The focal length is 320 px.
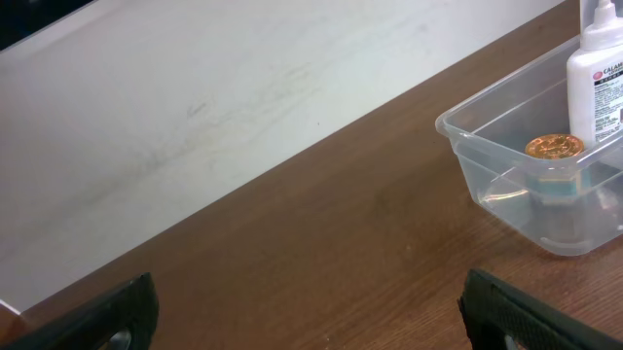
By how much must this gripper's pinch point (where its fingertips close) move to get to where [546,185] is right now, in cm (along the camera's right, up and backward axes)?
(15.6, 2.8, -11.2)

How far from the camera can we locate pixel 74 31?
487mm

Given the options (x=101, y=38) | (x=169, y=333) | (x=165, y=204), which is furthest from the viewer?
(x=165, y=204)

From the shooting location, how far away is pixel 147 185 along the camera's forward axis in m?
0.595

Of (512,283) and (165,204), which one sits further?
(165,204)

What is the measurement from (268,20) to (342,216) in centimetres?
36.2

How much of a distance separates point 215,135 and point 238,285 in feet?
0.994

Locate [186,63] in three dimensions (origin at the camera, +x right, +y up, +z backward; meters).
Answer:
(-0.214, 0.191, -0.535)

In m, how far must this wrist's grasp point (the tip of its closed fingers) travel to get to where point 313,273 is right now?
0.265

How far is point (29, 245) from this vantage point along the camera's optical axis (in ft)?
1.923

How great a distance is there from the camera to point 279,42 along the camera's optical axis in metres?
0.556

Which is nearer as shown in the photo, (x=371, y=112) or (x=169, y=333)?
(x=169, y=333)

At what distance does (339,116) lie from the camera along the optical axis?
2.073 feet

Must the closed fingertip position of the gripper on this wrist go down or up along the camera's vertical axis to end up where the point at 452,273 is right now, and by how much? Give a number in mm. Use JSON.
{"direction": "down", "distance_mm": 51}

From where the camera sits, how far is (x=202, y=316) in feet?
1.229

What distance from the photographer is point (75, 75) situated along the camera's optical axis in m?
0.506

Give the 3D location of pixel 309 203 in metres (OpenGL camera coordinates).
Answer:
(-0.005, -0.041, -0.470)

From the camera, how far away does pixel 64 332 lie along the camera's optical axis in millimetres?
62

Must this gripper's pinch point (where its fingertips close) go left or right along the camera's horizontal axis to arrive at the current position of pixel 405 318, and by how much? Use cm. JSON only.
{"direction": "right", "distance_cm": 7.8}

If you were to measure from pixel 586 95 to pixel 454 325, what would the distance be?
0.231 meters

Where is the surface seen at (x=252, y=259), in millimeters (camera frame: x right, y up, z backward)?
(-80, -112, -424)

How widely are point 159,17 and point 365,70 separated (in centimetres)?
36.8

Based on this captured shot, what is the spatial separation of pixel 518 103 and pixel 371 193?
0.633ft

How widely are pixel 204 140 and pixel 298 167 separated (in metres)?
0.182

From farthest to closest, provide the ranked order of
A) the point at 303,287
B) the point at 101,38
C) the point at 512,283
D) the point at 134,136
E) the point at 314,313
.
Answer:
the point at 134,136 → the point at 101,38 → the point at 303,287 → the point at 314,313 → the point at 512,283

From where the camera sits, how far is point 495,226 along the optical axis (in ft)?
0.960
